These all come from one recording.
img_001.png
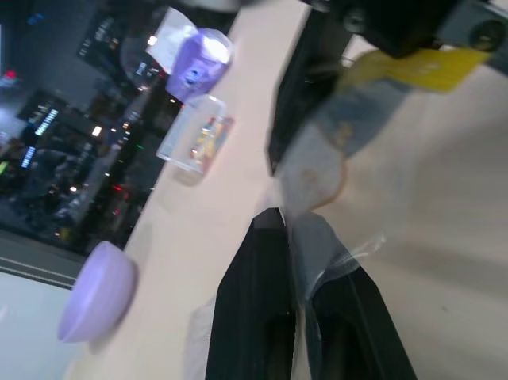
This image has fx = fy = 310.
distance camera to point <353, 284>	6.5 centimeters
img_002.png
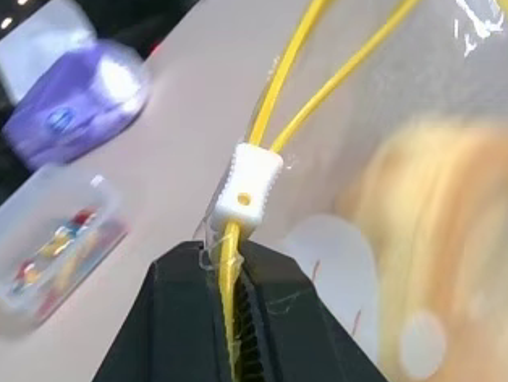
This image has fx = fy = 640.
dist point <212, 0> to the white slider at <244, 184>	64.9 centimeters
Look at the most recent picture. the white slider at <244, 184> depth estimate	9.4 centimeters
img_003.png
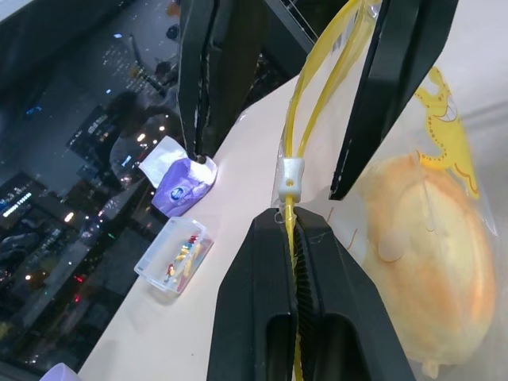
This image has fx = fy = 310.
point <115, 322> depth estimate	50.6 centimeters
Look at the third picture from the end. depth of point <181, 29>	51.9 centimeters
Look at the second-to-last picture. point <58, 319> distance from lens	37.5 centimeters
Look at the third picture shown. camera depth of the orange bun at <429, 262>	11.7 centimeters
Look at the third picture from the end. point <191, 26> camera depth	51.2 centimeters
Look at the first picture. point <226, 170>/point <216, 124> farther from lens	Point <216, 124>
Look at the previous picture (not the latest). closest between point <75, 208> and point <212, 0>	Point <75, 208>
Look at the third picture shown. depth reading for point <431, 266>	11.6 centimeters
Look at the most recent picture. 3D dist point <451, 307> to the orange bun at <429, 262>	1.7 centimeters
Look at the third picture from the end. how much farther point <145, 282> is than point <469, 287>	26.2 centimeters
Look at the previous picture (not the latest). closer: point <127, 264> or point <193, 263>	Point <193, 263>
